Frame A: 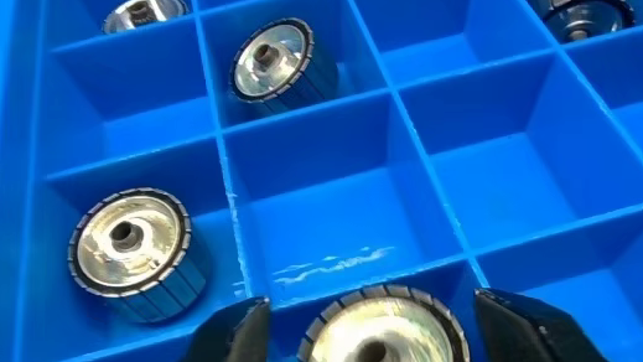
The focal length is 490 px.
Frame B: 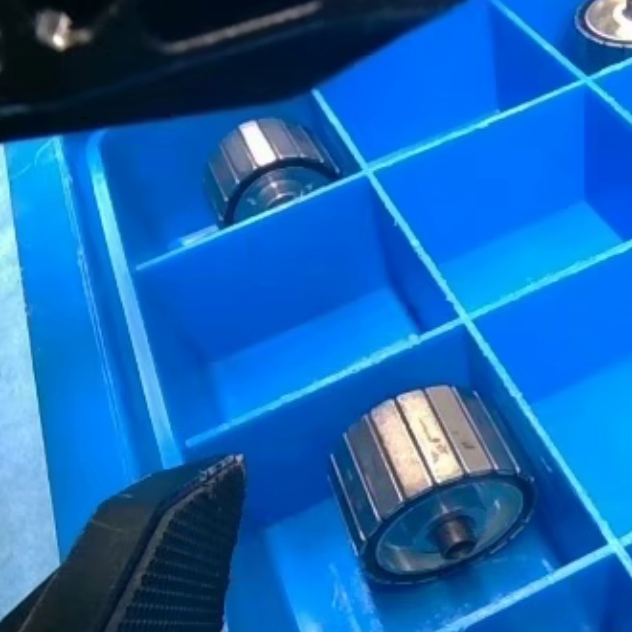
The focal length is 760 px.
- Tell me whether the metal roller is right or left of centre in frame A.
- Left
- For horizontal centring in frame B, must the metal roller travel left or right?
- Left
